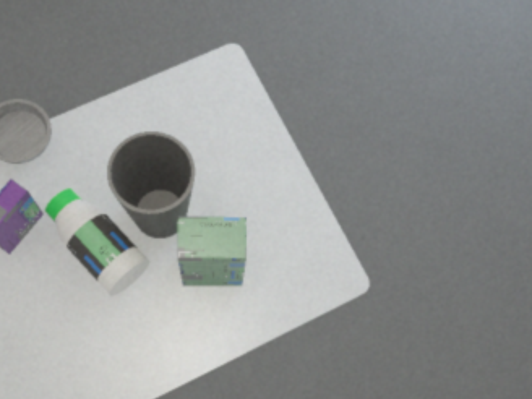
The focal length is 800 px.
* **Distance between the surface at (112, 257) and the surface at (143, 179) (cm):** 8
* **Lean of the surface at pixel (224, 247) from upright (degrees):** 90
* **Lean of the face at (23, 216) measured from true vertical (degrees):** 0
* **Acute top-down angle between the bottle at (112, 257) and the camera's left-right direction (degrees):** 47
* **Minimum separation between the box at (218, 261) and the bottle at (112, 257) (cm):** 3
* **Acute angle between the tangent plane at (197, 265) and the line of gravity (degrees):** 1
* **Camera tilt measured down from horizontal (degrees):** 71
